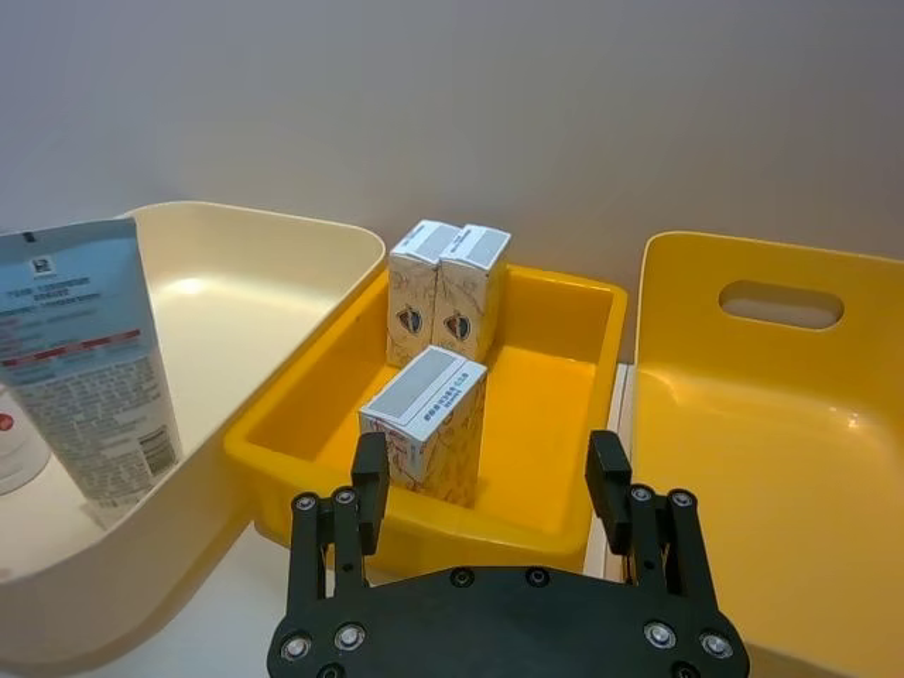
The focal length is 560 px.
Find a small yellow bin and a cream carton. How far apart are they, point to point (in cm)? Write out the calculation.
Small yellow bin: pixel (551, 363), depth ~ 44.3 cm
Cream carton: pixel (428, 410), depth ~ 24.6 cm
Gap in the image plane ~ 8.9 cm
Depth gap = 44.3 - 24.6 = 19.7 cm
Straight-line distance = sqrt(gap in the image plane**2 + depth gap**2) = sqrt(8.9**2 + 19.7**2) = 21.6 cm
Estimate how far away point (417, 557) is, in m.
0.264
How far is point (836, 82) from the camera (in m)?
0.314
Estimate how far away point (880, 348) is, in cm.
37.9
